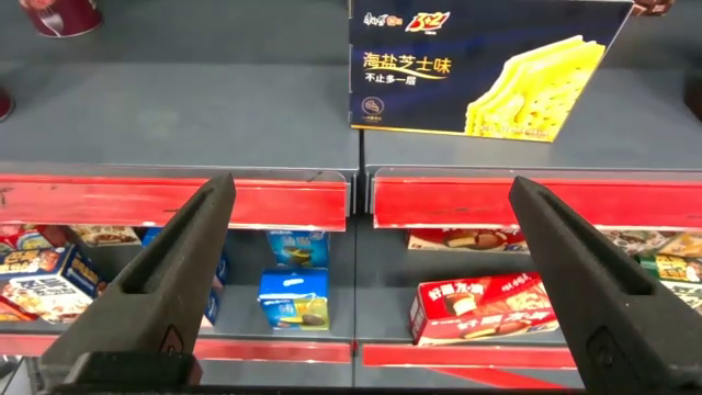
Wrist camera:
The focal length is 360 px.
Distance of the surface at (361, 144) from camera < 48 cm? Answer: Yes
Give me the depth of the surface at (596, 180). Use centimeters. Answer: 25.4 cm
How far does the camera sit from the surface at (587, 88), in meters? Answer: 0.318 m
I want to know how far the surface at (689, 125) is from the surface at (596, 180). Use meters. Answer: 0.111 m
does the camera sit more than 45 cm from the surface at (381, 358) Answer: Yes
